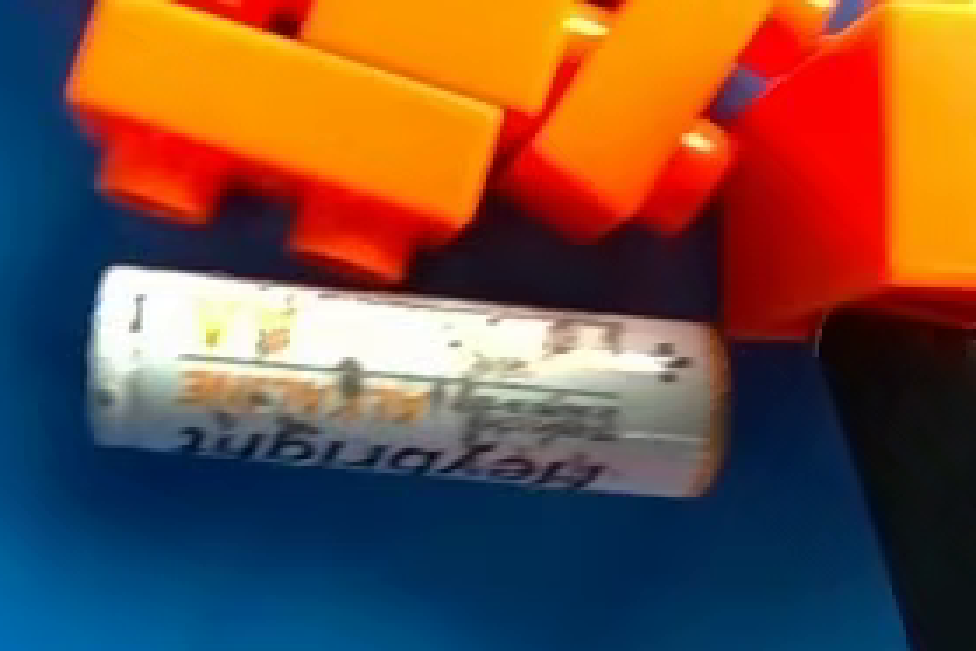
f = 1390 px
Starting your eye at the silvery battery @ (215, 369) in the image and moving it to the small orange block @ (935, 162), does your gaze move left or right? right
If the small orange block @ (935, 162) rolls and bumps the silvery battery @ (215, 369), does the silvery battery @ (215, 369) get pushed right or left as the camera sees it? left
